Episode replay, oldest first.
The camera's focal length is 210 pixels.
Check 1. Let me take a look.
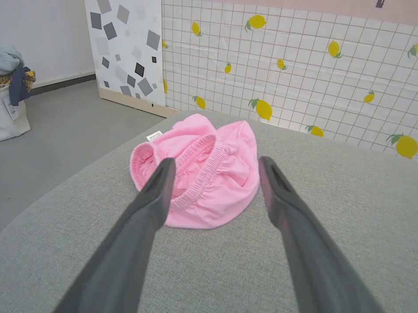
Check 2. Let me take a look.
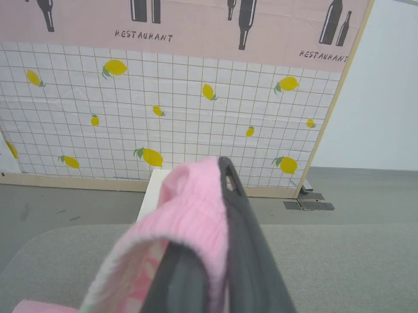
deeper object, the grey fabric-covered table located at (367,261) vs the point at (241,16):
the point at (241,16)
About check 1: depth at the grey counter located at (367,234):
0.252m
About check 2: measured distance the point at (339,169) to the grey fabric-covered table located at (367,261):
0.922m
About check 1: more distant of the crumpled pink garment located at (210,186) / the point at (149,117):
the point at (149,117)
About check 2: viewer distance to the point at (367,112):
0.997m
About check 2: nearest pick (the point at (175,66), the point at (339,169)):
the point at (175,66)
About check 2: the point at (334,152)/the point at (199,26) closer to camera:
the point at (199,26)
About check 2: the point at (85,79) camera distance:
0.690m
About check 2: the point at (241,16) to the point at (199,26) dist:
0.131m
